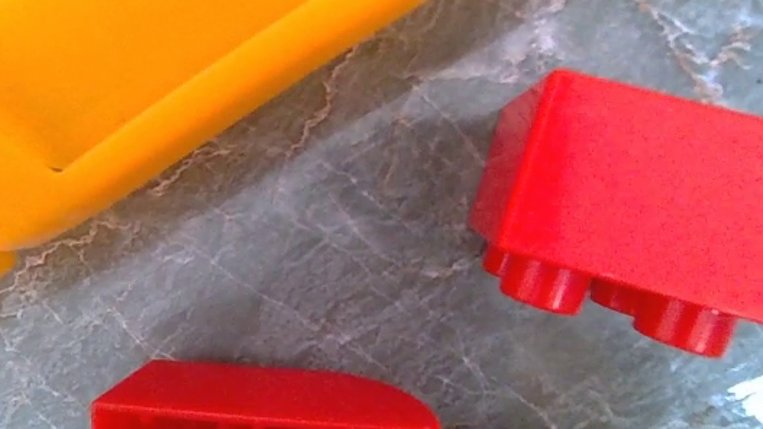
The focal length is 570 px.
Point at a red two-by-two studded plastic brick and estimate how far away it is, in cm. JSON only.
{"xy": [624, 193], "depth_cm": 6.7}
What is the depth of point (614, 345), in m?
0.088
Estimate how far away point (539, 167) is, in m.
0.068
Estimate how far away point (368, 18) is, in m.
0.061
